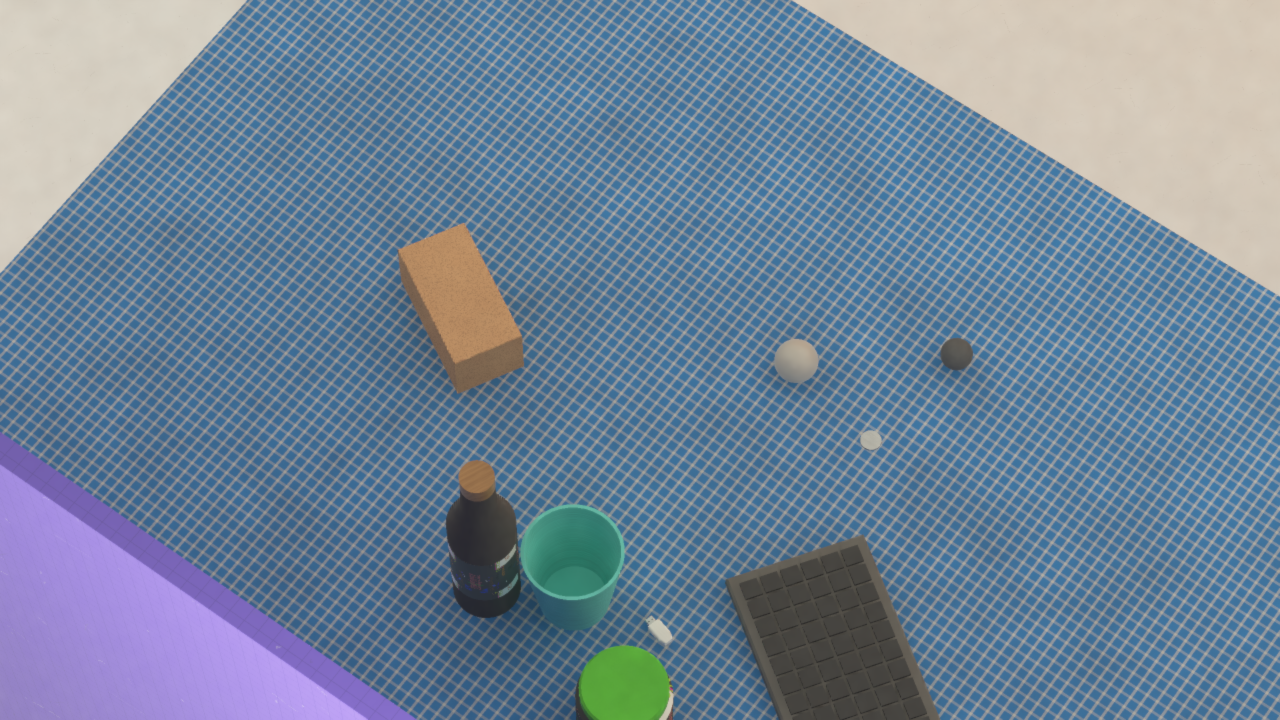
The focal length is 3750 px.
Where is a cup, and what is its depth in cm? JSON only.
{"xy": [573, 564], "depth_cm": 330.5}
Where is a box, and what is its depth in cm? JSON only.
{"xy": [461, 308], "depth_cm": 335.8}
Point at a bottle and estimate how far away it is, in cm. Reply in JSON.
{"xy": [483, 545], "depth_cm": 315.9}
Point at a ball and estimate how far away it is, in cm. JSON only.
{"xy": [956, 354], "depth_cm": 337.4}
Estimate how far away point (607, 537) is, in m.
3.241
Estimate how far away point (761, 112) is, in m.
3.520
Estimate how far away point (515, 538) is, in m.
3.191
